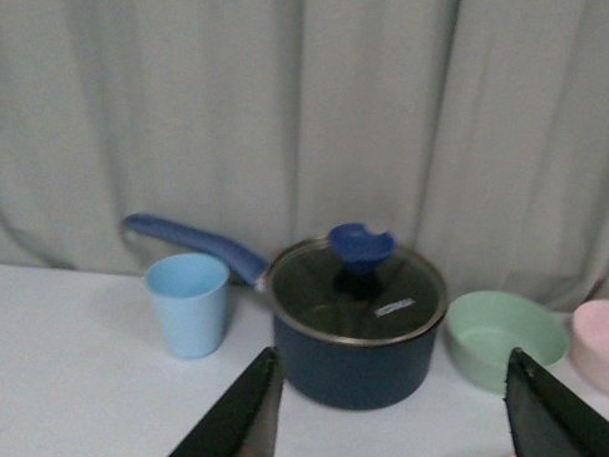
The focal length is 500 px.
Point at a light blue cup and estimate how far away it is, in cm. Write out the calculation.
Pixel: (186, 283)
Edges: (187, 253), (187, 358)
Size in the image = 358 - 253 = 105 px
Actual size: about 10.4 cm
Distance from the camera = focal length * actual size / size in the image = 500 * 10.4 / 105 = 49.5 cm
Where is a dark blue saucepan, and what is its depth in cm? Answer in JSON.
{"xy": [353, 288], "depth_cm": 45.1}
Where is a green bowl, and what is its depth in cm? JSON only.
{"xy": [490, 323], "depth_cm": 55.2}
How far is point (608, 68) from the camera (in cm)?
43.2
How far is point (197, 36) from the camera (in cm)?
41.9
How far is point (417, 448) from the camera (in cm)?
42.0
